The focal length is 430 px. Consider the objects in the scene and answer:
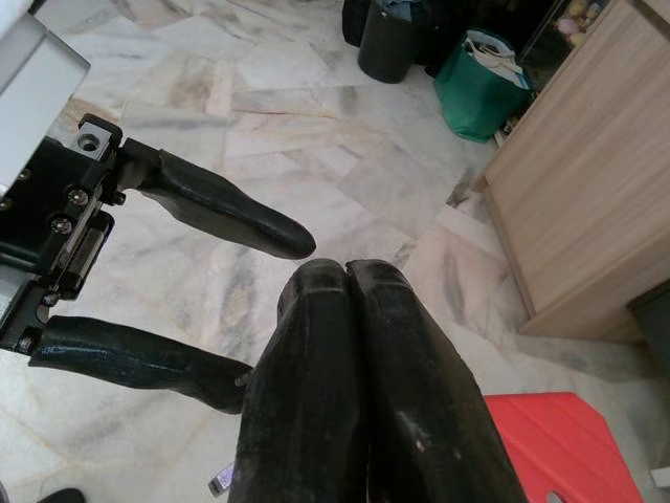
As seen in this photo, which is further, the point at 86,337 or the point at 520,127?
the point at 520,127

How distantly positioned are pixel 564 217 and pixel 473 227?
331 mm

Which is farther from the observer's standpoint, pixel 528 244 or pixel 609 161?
pixel 528 244

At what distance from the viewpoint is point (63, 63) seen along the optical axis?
0.306 ft

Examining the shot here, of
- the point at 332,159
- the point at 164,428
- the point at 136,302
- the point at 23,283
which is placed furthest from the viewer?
the point at 332,159

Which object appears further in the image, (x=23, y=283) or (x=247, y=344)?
(x=247, y=344)

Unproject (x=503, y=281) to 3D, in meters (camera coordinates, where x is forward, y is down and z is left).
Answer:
(1.269, 0.098, -0.509)

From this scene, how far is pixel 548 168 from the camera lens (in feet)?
3.74

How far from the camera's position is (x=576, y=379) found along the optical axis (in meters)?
1.14

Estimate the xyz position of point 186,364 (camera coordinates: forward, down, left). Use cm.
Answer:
(15.4, 4.2, 5.3)

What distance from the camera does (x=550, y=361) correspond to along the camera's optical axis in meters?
1.15

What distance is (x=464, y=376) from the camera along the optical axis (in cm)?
6.6

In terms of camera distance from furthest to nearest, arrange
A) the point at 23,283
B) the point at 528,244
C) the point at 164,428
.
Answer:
the point at 528,244, the point at 164,428, the point at 23,283

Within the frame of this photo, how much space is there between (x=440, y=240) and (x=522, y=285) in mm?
266

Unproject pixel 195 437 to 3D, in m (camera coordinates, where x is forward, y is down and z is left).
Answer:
(0.816, 0.364, 0.268)

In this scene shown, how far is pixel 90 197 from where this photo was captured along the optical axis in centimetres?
13.7

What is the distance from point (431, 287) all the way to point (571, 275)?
34.5cm

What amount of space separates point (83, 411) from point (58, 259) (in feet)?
2.69

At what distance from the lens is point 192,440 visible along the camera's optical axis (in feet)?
2.66

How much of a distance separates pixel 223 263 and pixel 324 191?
398mm

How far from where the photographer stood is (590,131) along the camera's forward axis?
1015 millimetres

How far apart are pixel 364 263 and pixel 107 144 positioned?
4.05 inches

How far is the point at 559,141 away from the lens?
1109 mm
